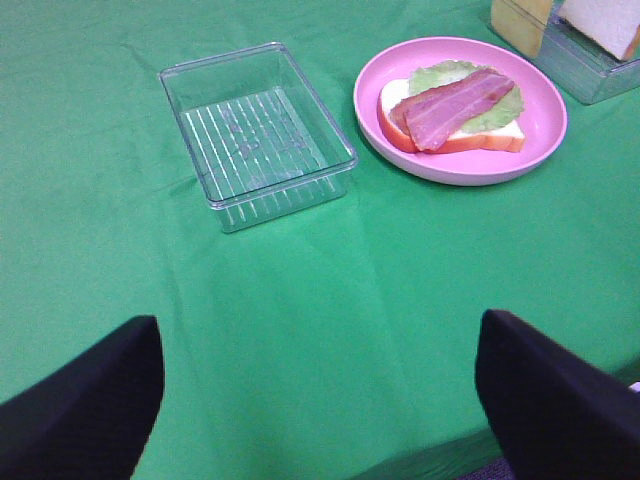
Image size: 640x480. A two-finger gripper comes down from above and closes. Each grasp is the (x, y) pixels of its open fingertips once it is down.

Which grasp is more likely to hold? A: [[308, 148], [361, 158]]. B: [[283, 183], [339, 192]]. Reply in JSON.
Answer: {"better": "A", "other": "too_narrow"}

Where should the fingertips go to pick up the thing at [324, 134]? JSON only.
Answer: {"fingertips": [[294, 134], [354, 136]]}

